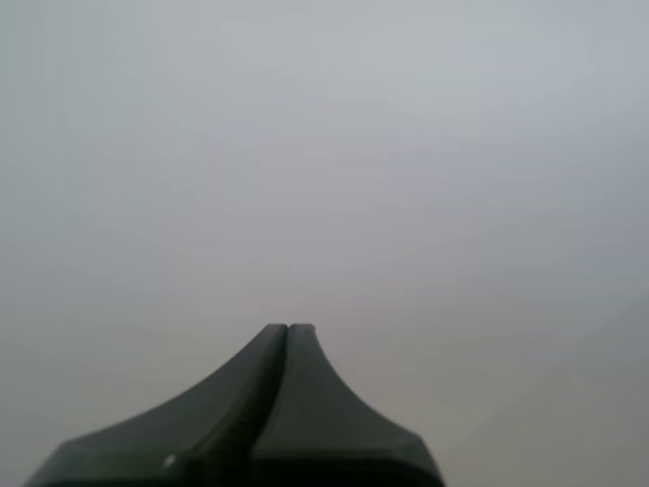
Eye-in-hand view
I want to know how far pixel (128, 248) is from the camera. Give it in centimetres. Just the number.

40.4

Depth reading at pixel (466, 390)? Give it in centimetres. Just the number.

45.8

So how far away from us is pixel (90, 238) in this picture? Give it in centimetres. Just the number.

39.8

Give the 3D distance separating pixel (128, 248) and pixel (132, 249). Give it in centimetres. Just the number.

0.4

